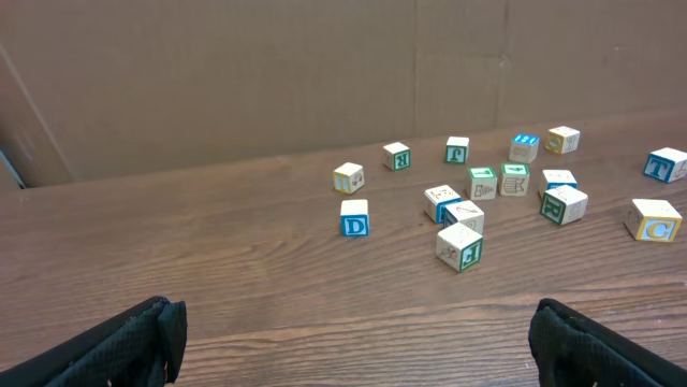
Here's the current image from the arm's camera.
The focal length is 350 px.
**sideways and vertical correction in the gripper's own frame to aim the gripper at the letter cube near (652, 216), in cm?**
right: 29.1cm, down: 9.0cm

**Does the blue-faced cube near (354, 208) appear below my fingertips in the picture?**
no

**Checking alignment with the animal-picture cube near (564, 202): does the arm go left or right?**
right

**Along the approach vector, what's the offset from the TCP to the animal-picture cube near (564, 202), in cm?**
25.0cm

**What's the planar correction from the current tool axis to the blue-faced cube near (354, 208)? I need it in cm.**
right: 1.1cm, down: 11.2cm

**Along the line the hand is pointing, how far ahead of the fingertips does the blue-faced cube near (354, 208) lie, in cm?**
27.0cm

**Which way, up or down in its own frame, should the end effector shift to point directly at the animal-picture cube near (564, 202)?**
down

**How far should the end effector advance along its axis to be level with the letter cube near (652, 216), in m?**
0.214m

